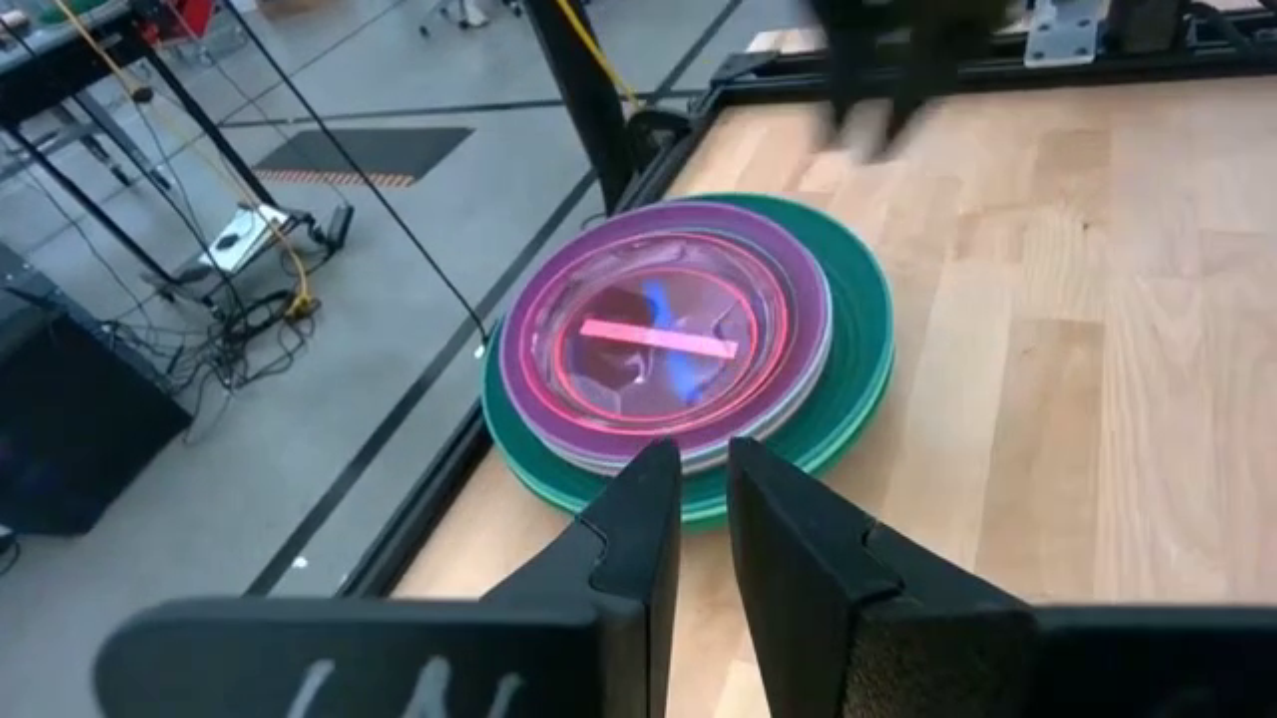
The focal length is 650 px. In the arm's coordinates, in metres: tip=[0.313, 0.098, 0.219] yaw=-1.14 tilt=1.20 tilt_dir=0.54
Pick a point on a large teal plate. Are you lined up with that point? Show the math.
Large teal plate: at (823, 427)
Spot straight below the gripper: below the picture
Error right in the picture ≈ 0.037 m
Error up in the picture ≈ 0.155 m
Picture right, in the arm's axes = (cos(yaw), sin(yaw)) = (cos(-1.14), sin(-1.14)) = (0.418, -0.909)
Picture up, in the arm's axes = (-sin(yaw), cos(yaw)) = (0.909, 0.418)
Move = error right · picture right + error up · picture up = 0.037 · (0.418, -0.909) + 0.155 · (0.909, 0.418) = (0.156, 0.031) m
New position = tip + move = (0.313, 0.098) + (0.156, 0.031) = (0.469, 0.129) m
Distance to move = √(0.156² + 0.031²) = 0.159 m
Lined up (within 0.02 m)? 0.159 ≥ 0.02, so no
